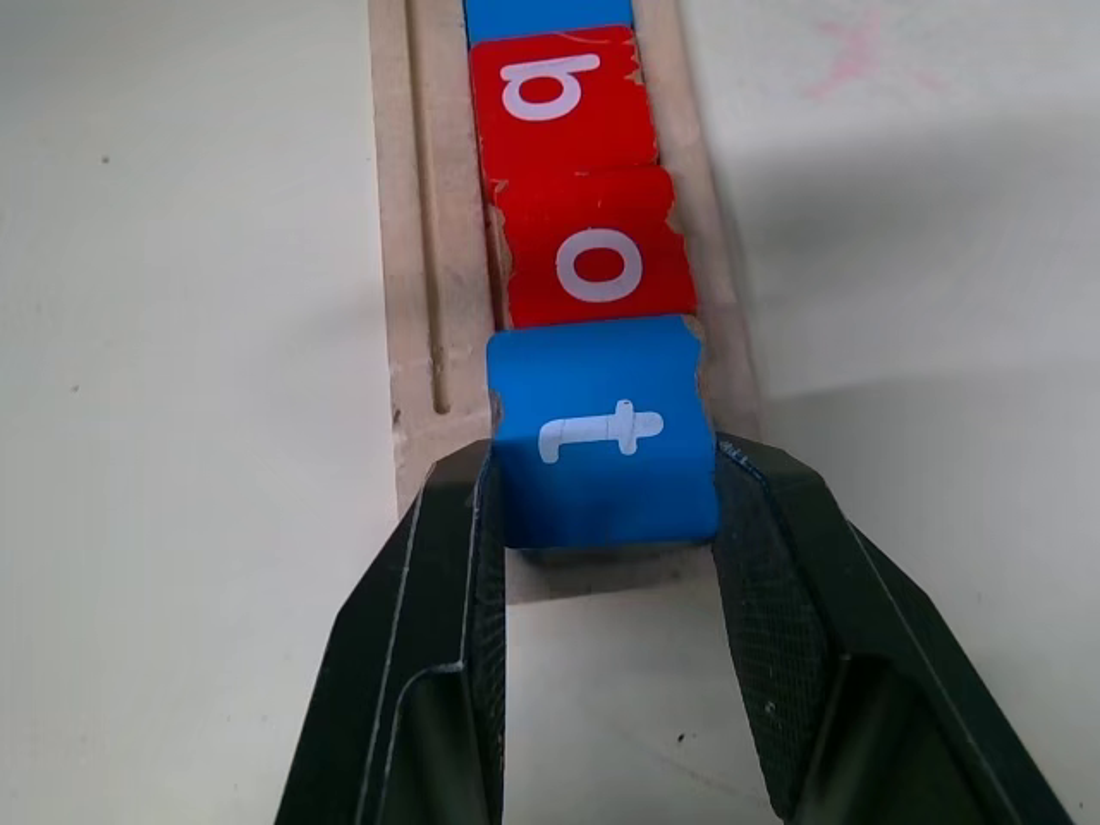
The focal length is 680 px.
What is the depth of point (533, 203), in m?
0.115
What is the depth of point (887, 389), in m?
0.120
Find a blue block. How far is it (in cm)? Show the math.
Pixel: (605, 439)
Edge pixels: (594, 323), (612, 544)
Apparent size = sqrt((612 - 594)**2 + (544 - 323)**2) = 222 px
Physical size ~ 3.1 cm
Distance = focal length * physical size / apparent size = 680 * 3.1 / 222 = 9.5 cm
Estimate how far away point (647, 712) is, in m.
0.105
